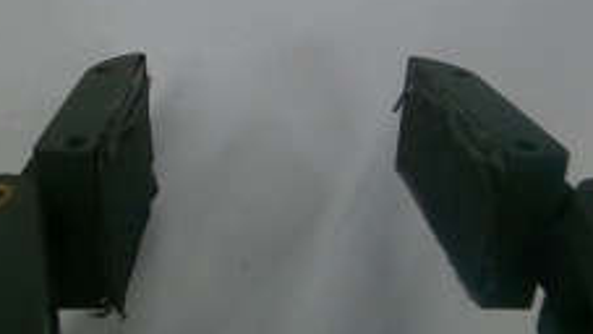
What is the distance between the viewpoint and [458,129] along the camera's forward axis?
0.280ft

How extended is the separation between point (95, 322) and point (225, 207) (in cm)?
3.4

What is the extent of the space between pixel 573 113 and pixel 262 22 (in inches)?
3.04

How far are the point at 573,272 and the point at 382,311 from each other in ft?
0.180

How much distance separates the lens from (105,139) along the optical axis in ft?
0.245

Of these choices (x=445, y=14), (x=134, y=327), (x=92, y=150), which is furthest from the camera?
(x=445, y=14)

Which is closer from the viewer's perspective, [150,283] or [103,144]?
[103,144]

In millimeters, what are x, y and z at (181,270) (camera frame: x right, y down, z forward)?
(-23, 20, 114)

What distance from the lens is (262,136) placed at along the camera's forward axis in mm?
122

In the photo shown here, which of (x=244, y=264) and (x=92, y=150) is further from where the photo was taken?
(x=244, y=264)

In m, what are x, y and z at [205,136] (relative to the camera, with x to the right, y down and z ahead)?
(-0.019, -0.006, 0.119)

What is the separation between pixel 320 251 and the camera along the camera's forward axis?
12.1 centimetres

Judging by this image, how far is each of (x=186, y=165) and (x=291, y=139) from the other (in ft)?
0.076

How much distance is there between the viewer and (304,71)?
126 millimetres

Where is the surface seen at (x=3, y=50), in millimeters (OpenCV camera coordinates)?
(-61, -24, 111)

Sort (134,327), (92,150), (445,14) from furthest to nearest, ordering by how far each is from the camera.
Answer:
(445,14)
(134,327)
(92,150)

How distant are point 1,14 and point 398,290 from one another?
4.03 inches

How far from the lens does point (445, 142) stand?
0.088 metres

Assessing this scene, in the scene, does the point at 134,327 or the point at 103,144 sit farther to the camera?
the point at 134,327

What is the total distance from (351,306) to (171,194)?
44 millimetres

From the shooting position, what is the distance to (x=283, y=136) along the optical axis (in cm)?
12.3

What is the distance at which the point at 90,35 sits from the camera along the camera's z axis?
0.115 metres

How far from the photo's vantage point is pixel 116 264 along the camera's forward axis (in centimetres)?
7.8
